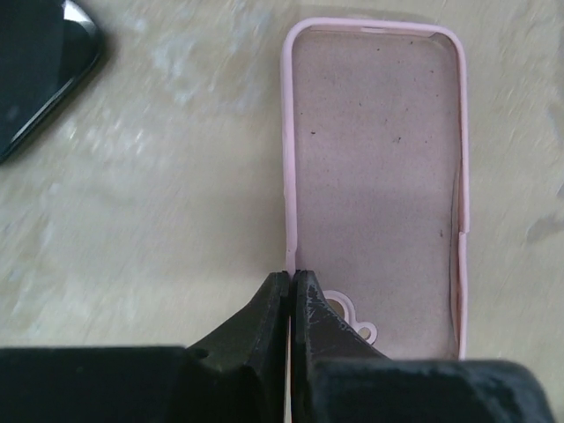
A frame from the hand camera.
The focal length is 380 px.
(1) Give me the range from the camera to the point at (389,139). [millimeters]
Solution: 163 millimeters.
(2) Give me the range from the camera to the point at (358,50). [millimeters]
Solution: 155 millimeters.
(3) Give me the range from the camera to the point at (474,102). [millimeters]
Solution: 166 millimeters.
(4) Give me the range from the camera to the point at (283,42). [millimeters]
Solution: 151 millimeters.
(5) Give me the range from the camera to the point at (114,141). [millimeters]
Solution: 152 millimeters.
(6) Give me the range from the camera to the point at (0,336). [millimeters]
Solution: 164 millimeters.
